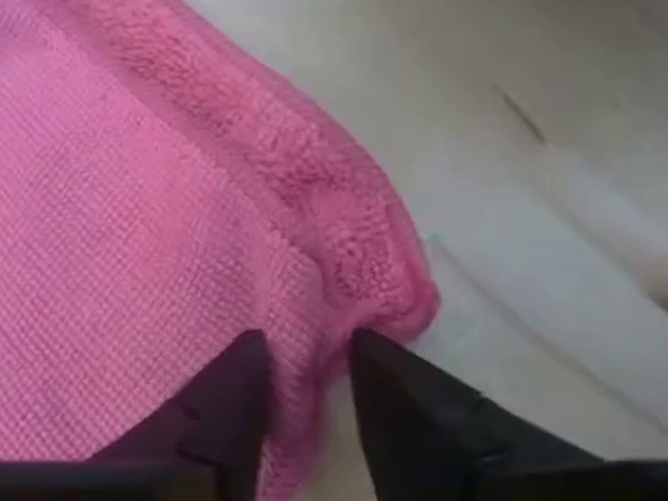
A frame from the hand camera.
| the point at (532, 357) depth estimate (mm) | 114 |
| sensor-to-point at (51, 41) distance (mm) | 130 |
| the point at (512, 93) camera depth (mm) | 127 |
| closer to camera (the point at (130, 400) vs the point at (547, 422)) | point at (547, 422) |
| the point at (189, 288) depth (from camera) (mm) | 111 |
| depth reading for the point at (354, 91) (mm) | 129 |
